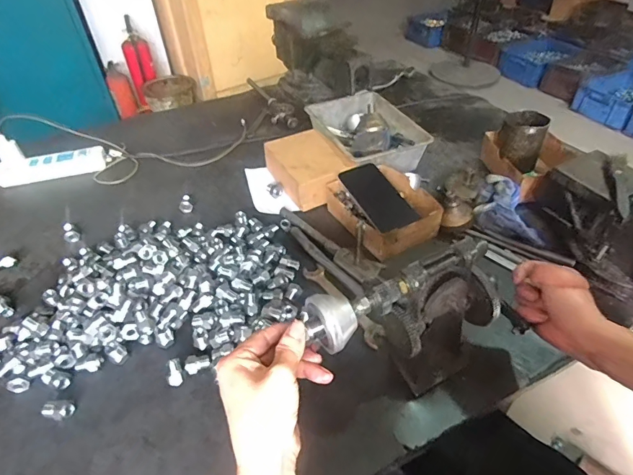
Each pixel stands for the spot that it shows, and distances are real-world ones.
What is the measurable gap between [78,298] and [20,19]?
188.8cm

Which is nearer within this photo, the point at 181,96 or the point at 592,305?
the point at 592,305

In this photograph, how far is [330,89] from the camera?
1.075m

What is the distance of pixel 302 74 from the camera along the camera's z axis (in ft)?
3.612

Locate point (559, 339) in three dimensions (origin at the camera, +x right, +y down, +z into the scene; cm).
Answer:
(25.8, 10.9, 44.2)

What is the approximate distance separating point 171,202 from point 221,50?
1686 millimetres

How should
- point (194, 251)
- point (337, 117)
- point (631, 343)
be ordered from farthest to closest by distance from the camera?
1. point (337, 117)
2. point (194, 251)
3. point (631, 343)

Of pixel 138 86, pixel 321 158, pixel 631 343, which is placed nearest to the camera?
pixel 631 343

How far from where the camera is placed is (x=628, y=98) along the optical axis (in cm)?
217.8

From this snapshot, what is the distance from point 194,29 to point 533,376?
2201mm

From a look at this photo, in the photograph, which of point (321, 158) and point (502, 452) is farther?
point (321, 158)

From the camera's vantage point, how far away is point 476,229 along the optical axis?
2.250 ft

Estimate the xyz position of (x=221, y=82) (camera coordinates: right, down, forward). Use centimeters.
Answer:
(-51.6, -84.1, 228.1)

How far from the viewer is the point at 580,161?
0.636m

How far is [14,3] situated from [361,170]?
1926mm

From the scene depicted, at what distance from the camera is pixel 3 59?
176.6cm

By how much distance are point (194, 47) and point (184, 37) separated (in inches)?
2.33

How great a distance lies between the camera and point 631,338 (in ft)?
1.333

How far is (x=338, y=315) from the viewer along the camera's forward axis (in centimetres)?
36.3

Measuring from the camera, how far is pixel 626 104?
2164 mm

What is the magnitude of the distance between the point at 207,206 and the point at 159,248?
0.162 meters

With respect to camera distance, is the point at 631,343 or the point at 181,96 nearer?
the point at 631,343

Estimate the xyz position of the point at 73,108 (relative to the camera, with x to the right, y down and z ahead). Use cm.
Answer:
(-121.1, -64.3, 208.9)
